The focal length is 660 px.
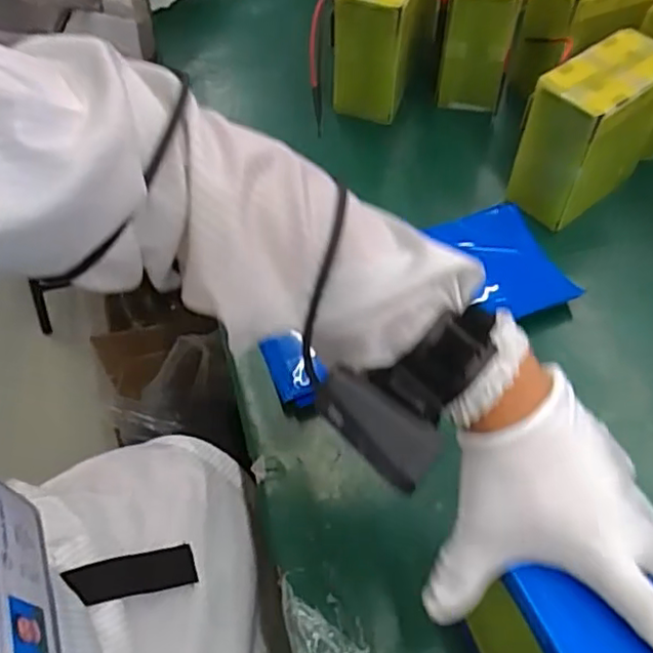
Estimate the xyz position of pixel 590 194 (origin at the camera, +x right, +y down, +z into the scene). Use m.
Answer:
(0.278, -0.139, 0.689)

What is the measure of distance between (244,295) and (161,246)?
4.7 centimetres

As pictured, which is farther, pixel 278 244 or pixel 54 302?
pixel 54 302

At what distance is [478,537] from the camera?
34.2cm

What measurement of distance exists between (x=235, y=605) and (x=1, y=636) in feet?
0.89

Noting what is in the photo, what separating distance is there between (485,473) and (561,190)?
397mm

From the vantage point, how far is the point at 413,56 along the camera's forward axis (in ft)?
2.55

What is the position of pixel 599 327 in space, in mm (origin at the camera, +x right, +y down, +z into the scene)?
(261, 1, 626)

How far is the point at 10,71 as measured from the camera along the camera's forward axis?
26.6 cm

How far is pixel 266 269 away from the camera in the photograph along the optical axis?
0.33 meters

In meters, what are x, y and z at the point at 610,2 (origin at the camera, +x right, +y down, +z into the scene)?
(0.302, -0.344, 0.700)

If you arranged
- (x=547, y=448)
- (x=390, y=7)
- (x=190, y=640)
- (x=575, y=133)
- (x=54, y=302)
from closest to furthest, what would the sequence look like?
1. (x=547, y=448)
2. (x=190, y=640)
3. (x=575, y=133)
4. (x=390, y=7)
5. (x=54, y=302)

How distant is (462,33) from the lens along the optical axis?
0.73 metres

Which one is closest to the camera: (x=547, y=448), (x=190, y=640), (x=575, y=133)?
(x=547, y=448)

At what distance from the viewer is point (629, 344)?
61.5 centimetres

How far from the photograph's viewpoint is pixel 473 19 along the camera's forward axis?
71.6 centimetres

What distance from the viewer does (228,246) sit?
0.32 metres

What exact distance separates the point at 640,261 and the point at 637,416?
0.18 metres

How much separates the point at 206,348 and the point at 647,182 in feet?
1.97

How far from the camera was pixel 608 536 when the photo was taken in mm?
325

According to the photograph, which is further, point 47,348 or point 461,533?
point 47,348

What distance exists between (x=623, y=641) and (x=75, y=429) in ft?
4.44

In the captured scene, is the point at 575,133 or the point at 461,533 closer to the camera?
the point at 461,533
